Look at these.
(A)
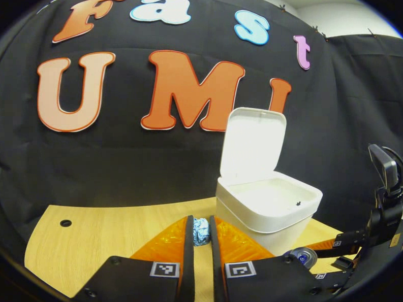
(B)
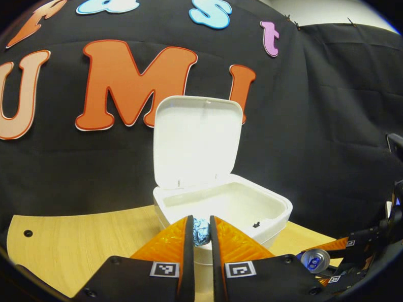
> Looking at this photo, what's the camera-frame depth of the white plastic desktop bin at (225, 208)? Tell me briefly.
About 39.3 centimetres from the camera.
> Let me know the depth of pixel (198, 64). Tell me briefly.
It's 50.2 centimetres away.
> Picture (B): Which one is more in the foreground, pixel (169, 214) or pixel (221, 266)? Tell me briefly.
Pixel (221, 266).
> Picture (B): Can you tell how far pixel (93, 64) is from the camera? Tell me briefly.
Its depth is about 32.1 centimetres.
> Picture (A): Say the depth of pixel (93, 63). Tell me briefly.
I'd say 35.8 centimetres.
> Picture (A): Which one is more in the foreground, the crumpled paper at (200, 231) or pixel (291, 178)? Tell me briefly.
The crumpled paper at (200, 231) is nearer the lens.
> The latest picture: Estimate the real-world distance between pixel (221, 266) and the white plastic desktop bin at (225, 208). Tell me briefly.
Close to 34.3 centimetres.
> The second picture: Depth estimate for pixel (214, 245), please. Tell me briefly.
Depth: 9.5 centimetres.
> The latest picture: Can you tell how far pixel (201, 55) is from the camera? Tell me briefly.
That's 49.3 centimetres.
